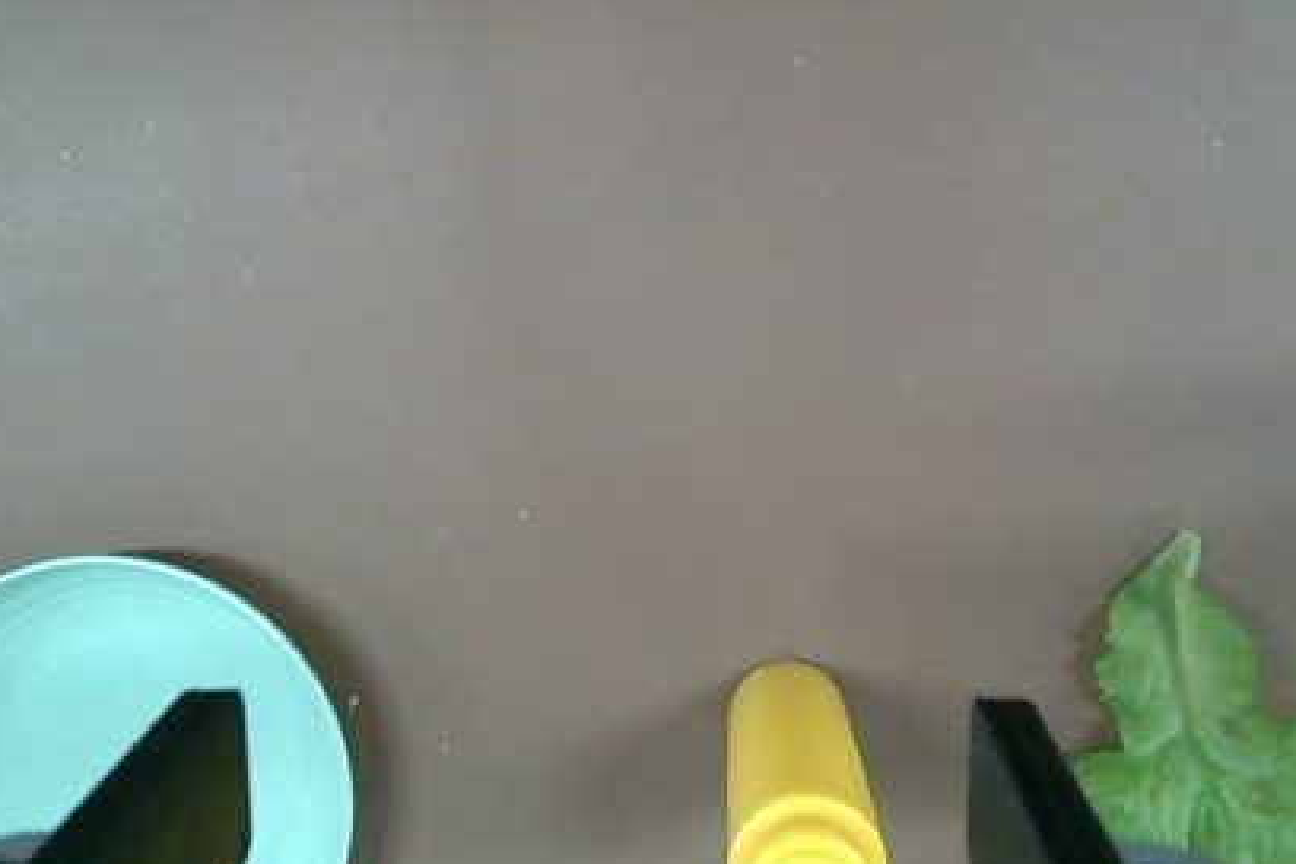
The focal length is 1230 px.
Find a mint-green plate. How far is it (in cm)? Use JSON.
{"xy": [17, 700], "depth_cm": 50.4}
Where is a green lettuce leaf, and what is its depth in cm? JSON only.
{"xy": [1218, 779], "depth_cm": 48.6}
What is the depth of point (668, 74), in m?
0.498
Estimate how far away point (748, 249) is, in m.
0.499
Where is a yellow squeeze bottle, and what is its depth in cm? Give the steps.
Position in the image: (808, 862)
Endpoints: (732, 848), (884, 848)
Apparent size = 884 - 732 = 152 px
Physical size ≈ 4.6 cm
Distance = focal length × physical size / apparent size = 1230 × 4.6 / 152 = 37.2 cm
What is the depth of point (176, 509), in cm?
50.7
